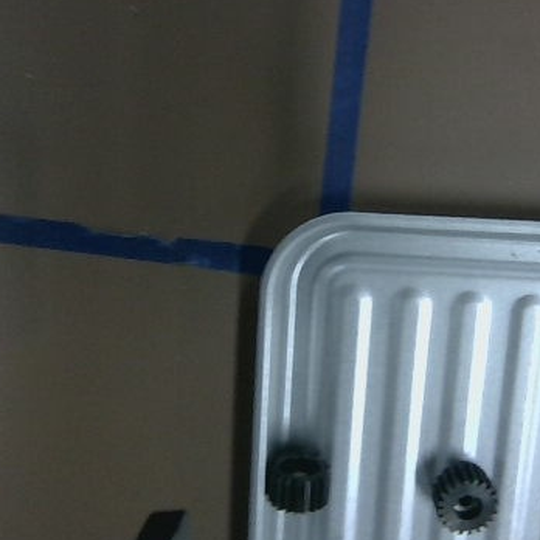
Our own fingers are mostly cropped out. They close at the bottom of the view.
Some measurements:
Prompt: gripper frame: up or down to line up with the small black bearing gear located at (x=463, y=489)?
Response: down

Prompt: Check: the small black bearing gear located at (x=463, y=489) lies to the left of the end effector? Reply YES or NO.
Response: NO

